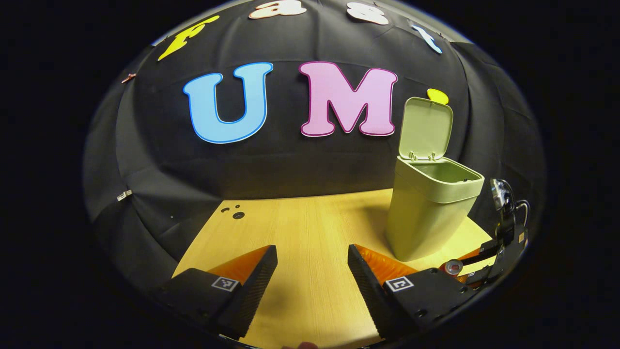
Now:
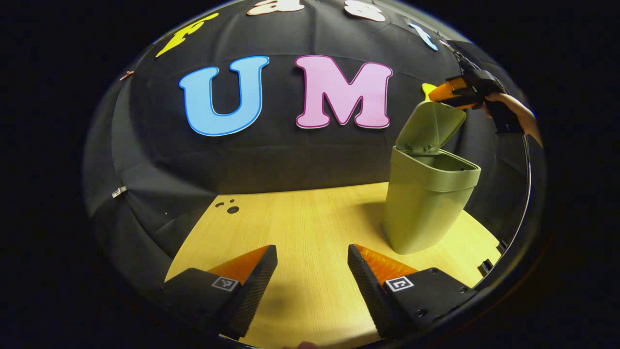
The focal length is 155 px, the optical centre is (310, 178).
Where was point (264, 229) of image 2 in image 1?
[269, 235]
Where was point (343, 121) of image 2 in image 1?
[348, 129]
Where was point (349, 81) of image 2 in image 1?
[354, 88]
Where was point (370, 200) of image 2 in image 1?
[374, 207]
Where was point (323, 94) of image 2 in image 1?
[328, 101]
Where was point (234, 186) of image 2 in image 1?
[240, 192]
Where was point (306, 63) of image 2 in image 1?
[311, 70]
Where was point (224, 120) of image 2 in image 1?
[230, 128]
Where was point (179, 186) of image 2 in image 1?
[185, 190]
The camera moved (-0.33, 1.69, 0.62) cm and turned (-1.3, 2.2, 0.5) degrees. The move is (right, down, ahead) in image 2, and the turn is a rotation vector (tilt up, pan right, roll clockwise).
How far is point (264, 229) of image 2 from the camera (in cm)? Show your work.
In image 1: (269, 235)
Lens distortion: too large to triangulate
Depth by eye ≈ 45.8 cm
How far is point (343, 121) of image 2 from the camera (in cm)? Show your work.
In image 1: (348, 129)
Lens distortion: too large to triangulate
Depth by eye ≈ 48.4 cm
